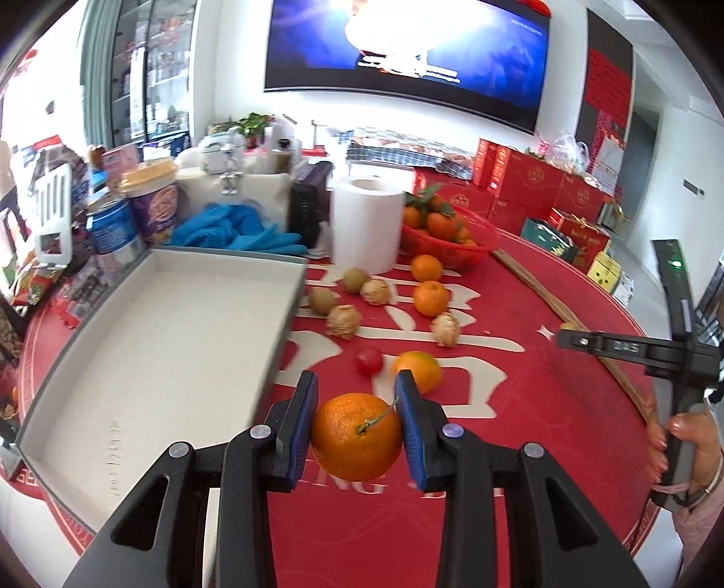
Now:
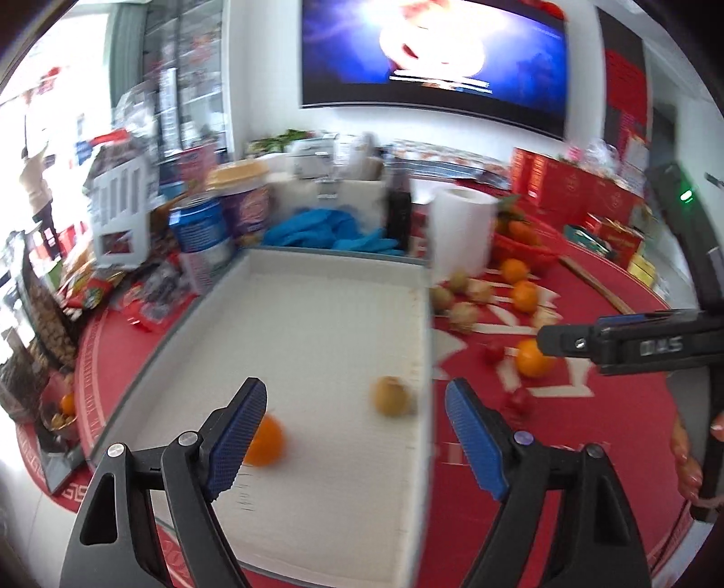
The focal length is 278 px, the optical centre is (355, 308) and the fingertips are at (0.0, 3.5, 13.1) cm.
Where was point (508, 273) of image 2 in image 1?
[417, 271]
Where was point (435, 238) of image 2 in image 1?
[335, 232]
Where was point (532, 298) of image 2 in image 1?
[435, 300]
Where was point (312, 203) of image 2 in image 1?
[219, 198]
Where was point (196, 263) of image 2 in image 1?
[109, 263]
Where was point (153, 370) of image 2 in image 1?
[60, 368]
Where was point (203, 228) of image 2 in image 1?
[113, 230]
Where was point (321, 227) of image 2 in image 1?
[222, 223]
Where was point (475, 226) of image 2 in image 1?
[376, 220]
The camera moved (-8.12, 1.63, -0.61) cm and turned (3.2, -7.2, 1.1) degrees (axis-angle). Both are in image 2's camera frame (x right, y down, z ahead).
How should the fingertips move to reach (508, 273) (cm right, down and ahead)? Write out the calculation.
In image 1: (417, 271)
Lens distortion: too large to triangulate
Estimated depth ≈ 30.3 cm
Right of the camera ≈ 18.8 cm
Down from the camera ≈ -4.3 cm
Offset = (right, down, depth) - fingertips = (18.8, -4.3, 30.3) - (0.0, 3.5, 13.1) = (18.8, -7.8, 17.2) cm
Between the fingers? no
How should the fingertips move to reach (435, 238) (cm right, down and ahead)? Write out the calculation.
In image 1: (335, 232)
Lens distortion: too large to triangulate
Estimated depth ≈ 31.5 cm
Right of the camera ≈ 9.6 cm
Down from the camera ≈ -8.4 cm
Offset = (right, down, depth) - fingertips = (9.6, -8.4, 31.5) - (0.0, 3.5, 13.1) = (9.6, -11.9, 18.4) cm
Between the fingers? no
